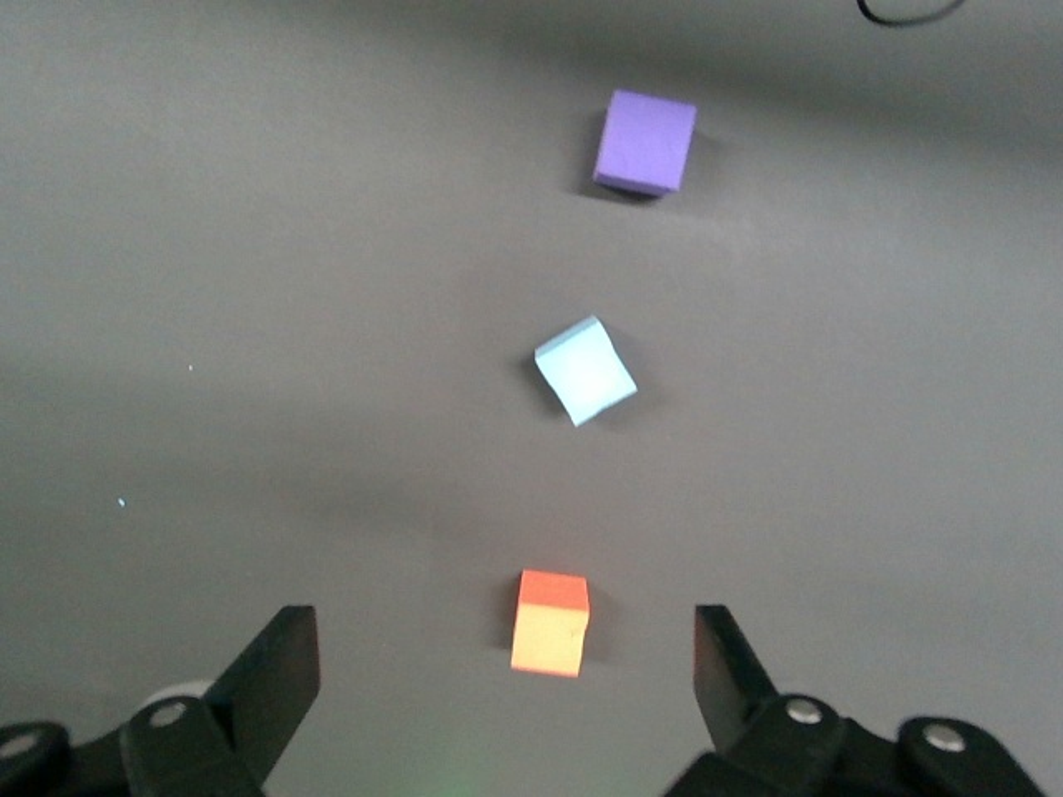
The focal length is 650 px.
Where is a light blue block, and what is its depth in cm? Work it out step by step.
Location: (582, 366)
Opposite edges: (563, 334), (606, 407)
Size in the image = √((606 - 563)² + (407 - 334)²) = 85 px
Real size ≈ 6.7 cm
Depth = focal length · real size / size in the image = 650 · 6.7 / 85 = 51.2 cm
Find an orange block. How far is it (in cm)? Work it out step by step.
Location: (552, 605)
Opposite edges: (545, 673), (558, 575)
Size in the image = √((558 - 545)² + (673 - 575)²) = 99 px
Real size ≈ 8.6 cm
Depth = focal length · real size / size in the image = 650 · 8.6 / 99 = 56.5 cm
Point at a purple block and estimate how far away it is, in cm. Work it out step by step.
Location: (648, 133)
Opposite edges: (603, 135), (686, 153)
Size in the image = √((686 - 603)² + (153 - 135)²) = 85 px
Real size ≈ 6.2 cm
Depth = focal length · real size / size in the image = 650 · 6.2 / 85 = 47.4 cm
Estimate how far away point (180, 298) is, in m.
0.560
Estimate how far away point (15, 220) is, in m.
0.548
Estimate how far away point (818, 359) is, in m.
0.560
